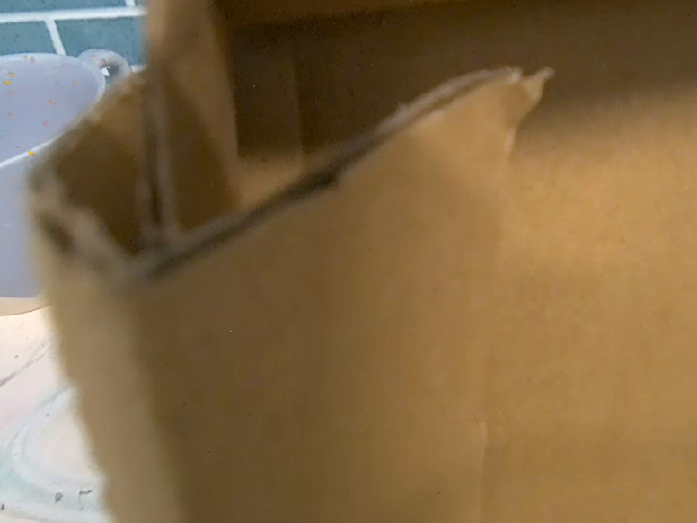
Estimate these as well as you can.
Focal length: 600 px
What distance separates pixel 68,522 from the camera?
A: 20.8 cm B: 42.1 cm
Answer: A
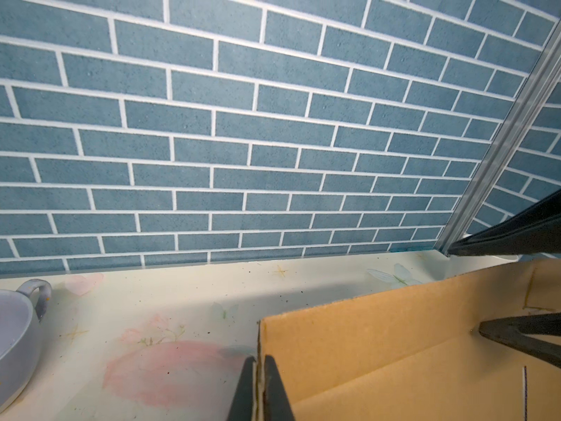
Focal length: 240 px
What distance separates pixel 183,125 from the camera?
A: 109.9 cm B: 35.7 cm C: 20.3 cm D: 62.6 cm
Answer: B
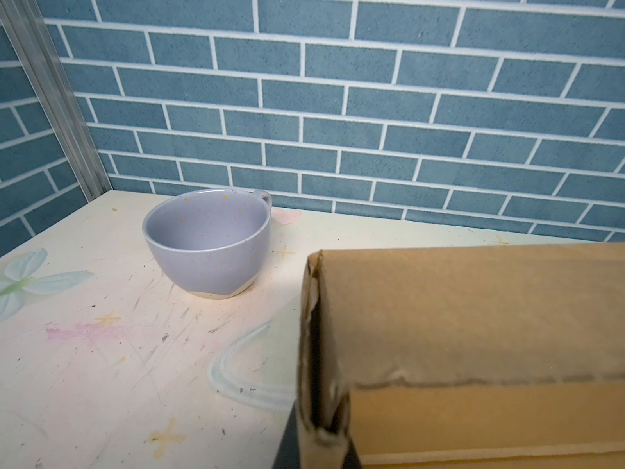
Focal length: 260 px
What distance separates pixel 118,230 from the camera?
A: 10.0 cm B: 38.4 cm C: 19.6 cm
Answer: B
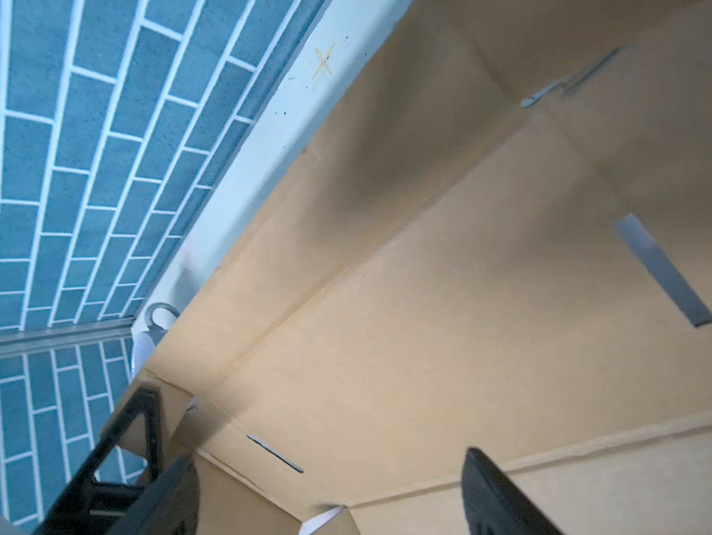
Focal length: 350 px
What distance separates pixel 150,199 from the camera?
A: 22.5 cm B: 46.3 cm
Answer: B
